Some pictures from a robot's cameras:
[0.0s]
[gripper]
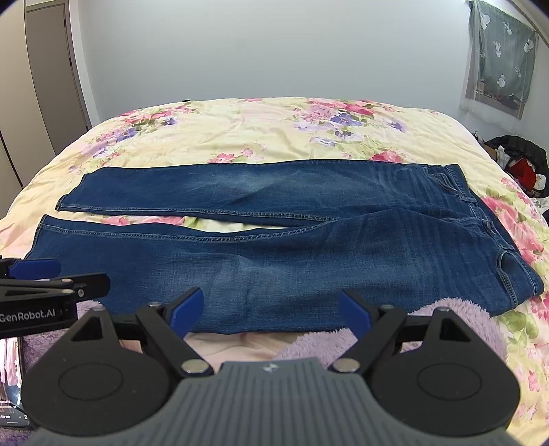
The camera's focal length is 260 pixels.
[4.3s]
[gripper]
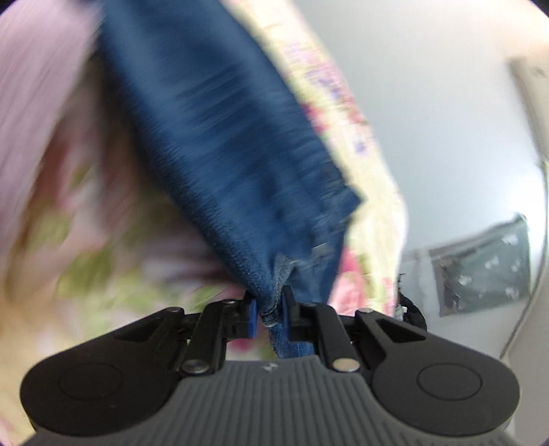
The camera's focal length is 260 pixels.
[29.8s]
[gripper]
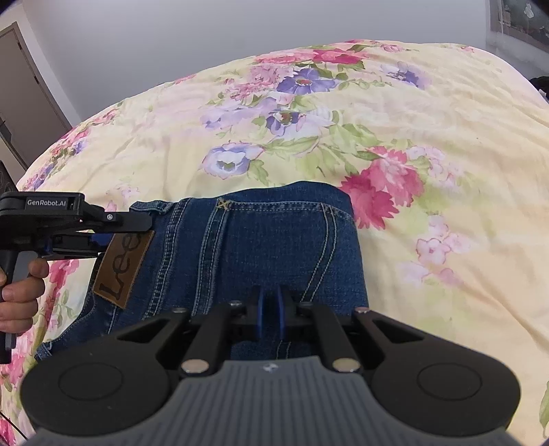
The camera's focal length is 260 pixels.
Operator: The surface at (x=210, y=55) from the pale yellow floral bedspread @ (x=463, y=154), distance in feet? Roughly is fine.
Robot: 6 ft
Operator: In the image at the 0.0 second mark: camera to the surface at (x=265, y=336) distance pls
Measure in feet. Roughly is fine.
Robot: 1 ft
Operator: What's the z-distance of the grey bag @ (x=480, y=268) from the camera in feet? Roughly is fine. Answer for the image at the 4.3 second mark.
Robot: 6 ft
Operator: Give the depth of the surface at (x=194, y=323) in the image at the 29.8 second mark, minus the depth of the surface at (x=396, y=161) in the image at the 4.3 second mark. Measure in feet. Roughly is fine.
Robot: -6 ft
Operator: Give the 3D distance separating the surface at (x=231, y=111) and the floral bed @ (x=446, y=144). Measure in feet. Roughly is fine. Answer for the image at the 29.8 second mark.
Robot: 1 ft
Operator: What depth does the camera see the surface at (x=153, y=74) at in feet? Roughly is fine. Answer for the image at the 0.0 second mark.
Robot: 7 ft
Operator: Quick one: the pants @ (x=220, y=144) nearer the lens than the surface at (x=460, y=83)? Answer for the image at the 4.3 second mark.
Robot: yes
